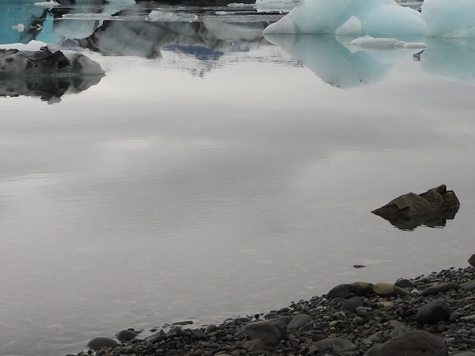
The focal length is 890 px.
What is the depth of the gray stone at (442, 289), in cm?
348.8
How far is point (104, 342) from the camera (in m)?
3.027
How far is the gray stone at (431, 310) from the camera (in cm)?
308.8
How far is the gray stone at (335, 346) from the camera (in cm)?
290.0
